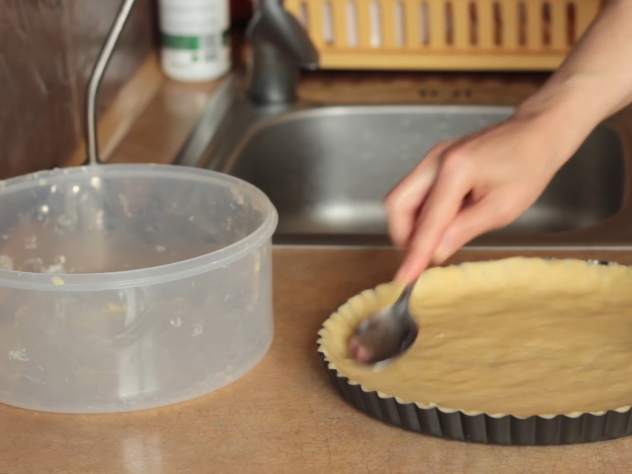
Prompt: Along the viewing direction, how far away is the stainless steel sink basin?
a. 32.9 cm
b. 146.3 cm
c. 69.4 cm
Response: b. 146.3 cm

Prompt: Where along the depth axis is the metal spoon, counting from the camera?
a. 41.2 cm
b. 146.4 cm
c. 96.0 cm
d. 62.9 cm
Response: c. 96.0 cm

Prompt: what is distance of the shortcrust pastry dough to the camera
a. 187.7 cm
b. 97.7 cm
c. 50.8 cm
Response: b. 97.7 cm

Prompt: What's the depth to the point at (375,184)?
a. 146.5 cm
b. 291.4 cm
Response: a. 146.5 cm

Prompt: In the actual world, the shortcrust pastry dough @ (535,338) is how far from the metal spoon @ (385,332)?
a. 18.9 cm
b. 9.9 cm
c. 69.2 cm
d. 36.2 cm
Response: b. 9.9 cm

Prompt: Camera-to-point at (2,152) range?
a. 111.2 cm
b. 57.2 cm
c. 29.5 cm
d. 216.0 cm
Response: a. 111.2 cm

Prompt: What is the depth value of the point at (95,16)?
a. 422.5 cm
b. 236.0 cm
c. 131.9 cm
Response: c. 131.9 cm

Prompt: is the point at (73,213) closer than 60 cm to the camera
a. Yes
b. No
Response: b. No

